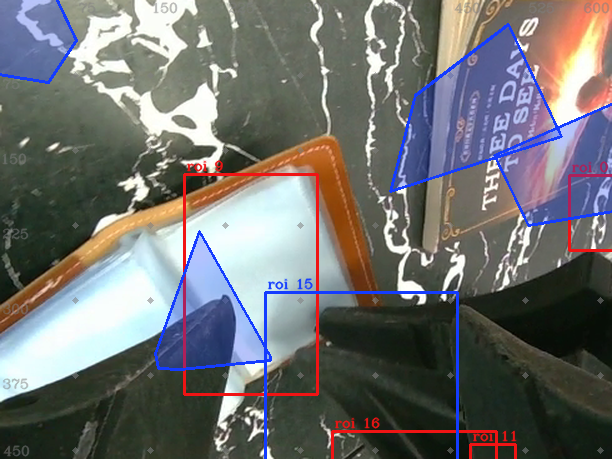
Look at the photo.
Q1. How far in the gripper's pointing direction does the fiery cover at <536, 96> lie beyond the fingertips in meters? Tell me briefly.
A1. About 0.18 m.

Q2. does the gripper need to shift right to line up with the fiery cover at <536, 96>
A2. yes

